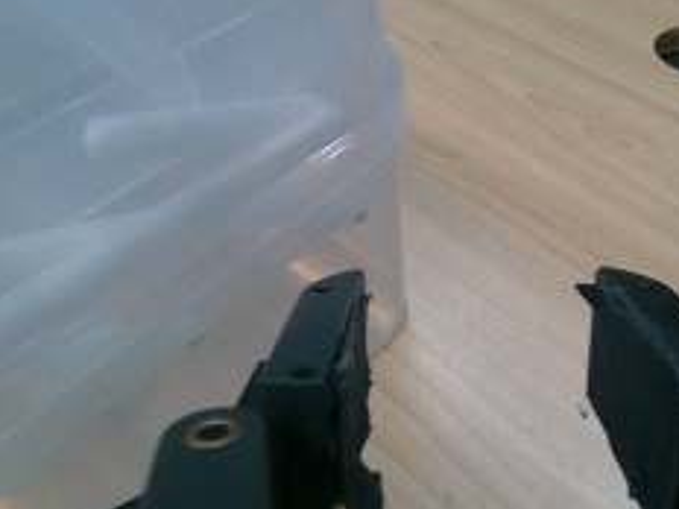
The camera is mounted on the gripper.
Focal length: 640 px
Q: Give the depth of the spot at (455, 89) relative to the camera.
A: Depth: 14.1 inches.
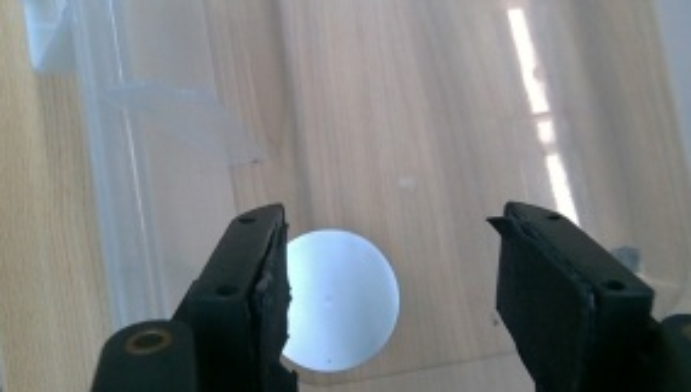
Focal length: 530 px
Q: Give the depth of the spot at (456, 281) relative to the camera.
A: Depth: 8.0 inches.
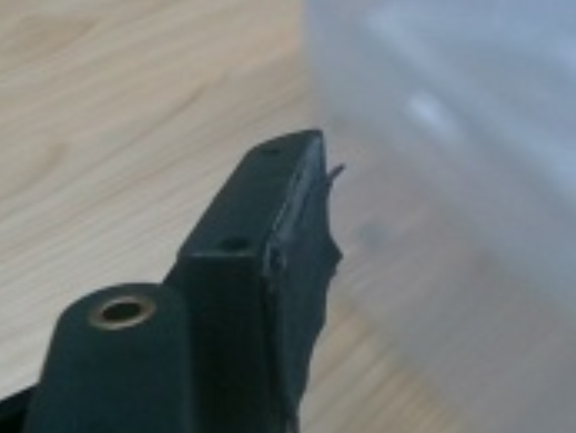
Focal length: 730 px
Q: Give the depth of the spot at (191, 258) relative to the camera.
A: Depth: 3.2 inches.
